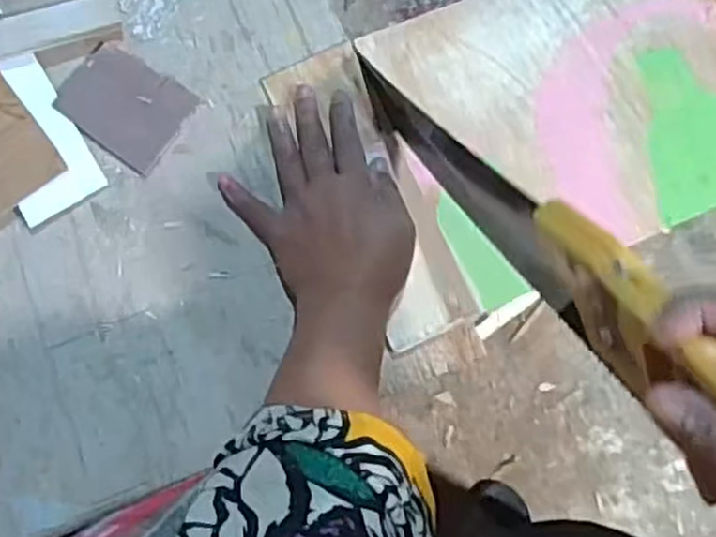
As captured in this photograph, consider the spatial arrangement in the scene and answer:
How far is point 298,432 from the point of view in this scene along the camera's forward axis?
352 millimetres

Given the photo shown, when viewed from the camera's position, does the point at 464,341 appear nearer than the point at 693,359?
No

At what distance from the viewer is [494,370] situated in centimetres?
121.8

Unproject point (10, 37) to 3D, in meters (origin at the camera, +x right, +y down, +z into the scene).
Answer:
(-0.267, -0.178, 0.526)

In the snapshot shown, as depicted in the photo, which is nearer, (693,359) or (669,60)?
(693,359)

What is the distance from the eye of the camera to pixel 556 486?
1201 mm

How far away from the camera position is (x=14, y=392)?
1.675 feet

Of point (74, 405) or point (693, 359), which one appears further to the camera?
point (74, 405)

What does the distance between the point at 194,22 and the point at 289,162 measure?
0.138 meters

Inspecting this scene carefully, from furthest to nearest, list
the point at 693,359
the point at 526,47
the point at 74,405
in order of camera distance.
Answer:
the point at 526,47, the point at 74,405, the point at 693,359

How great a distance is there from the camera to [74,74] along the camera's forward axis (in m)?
0.530

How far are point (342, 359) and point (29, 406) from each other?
0.239 m

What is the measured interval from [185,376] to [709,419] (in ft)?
1.065

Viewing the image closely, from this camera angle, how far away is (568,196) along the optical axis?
55.3 cm

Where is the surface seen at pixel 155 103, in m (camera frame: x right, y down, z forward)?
(-0.153, -0.124, 0.534)

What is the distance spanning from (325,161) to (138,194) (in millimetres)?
139

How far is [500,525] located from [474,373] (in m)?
0.225

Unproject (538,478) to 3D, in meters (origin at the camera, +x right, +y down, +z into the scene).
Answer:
(0.263, 0.313, 1.206)

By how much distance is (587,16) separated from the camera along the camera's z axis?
0.572 meters

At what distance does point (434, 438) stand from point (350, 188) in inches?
30.54

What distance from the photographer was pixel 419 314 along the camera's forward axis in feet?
1.727

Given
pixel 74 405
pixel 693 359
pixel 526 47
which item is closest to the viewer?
pixel 693 359

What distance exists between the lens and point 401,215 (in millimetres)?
514
